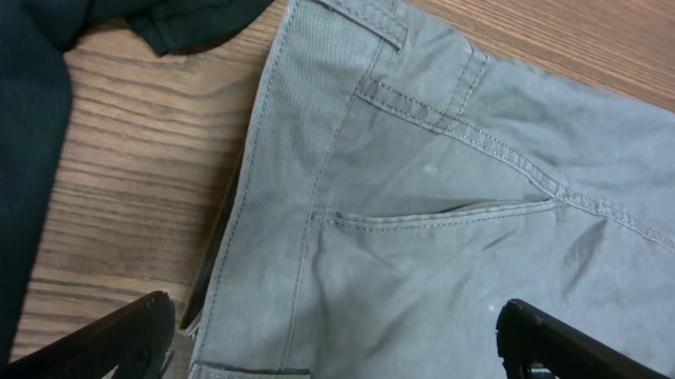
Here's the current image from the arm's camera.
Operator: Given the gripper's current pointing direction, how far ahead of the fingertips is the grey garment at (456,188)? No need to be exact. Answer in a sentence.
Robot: The approach depth from the fingertips to the grey garment at (456,188) is about 13cm.
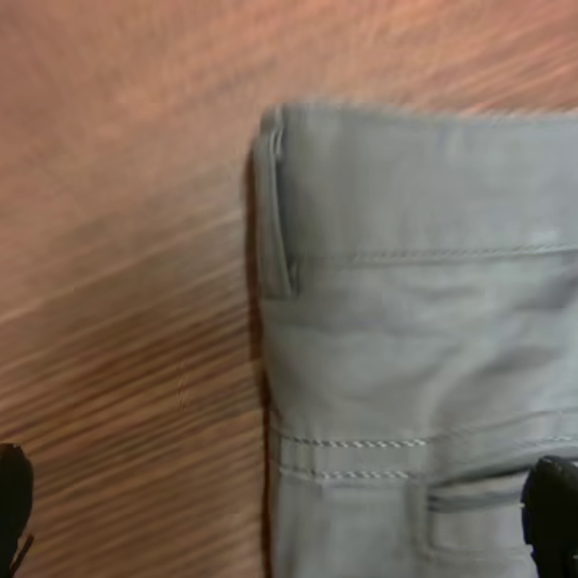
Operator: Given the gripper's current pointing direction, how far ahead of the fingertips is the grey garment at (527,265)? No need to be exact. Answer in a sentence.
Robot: The approach depth from the fingertips to the grey garment at (527,265) is about 8cm.
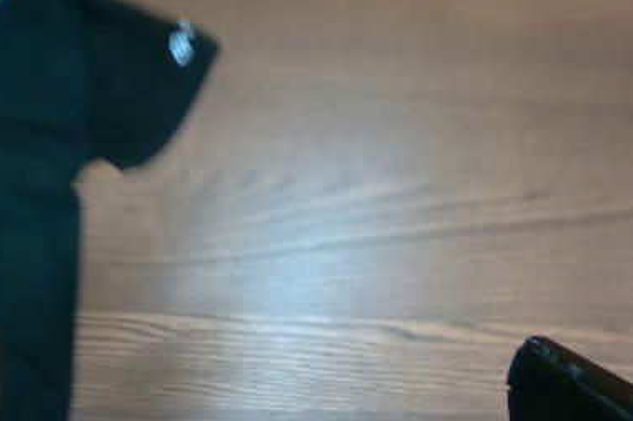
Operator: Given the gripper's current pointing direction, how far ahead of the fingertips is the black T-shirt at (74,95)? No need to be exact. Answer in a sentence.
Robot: The approach depth from the fingertips to the black T-shirt at (74,95) is about 36cm.
